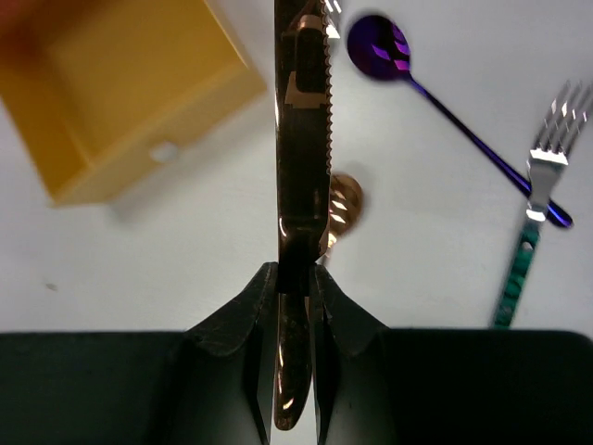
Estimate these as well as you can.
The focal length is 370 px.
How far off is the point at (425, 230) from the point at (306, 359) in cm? 18.9 cm
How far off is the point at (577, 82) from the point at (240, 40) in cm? 25.6 cm
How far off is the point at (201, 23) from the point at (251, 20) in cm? 4.5 cm
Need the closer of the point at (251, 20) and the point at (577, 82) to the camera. the point at (577, 82)
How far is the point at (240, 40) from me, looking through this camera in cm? 30.8 cm
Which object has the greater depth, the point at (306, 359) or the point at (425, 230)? the point at (425, 230)
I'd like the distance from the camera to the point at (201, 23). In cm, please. 31.3 cm
